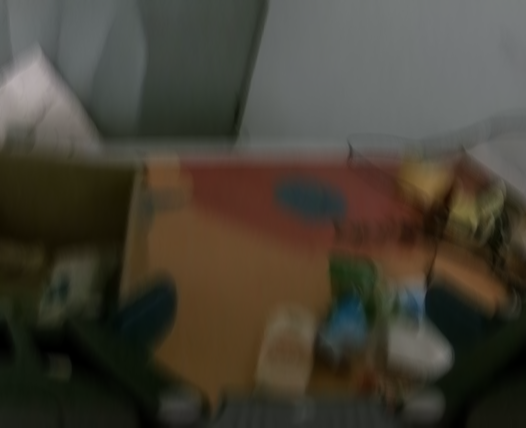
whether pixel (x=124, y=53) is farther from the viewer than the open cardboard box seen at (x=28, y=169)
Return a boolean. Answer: True
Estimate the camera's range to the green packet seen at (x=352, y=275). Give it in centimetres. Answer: I'd estimate 34.2 centimetres.
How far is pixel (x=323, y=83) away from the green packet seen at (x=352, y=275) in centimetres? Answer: It comes to 130.1 centimetres.
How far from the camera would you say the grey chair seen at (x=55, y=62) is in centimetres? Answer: 92.0 centimetres, roughly.
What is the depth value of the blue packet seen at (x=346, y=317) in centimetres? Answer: The depth is 31.6 centimetres.
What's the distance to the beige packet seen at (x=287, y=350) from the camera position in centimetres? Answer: Approximately 28.3 centimetres.
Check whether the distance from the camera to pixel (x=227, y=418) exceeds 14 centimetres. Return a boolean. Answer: False
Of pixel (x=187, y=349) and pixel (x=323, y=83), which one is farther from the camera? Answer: Pixel (x=323, y=83) is the farther one.
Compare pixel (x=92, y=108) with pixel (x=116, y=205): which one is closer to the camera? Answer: Pretty sure it's pixel (x=116, y=205).
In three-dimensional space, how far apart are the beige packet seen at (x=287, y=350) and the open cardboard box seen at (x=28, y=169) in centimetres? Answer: Approximately 23.1 centimetres.
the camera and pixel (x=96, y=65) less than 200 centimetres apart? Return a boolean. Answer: True
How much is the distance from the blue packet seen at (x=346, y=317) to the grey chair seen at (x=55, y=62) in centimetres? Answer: Approximately 96.5 centimetres.
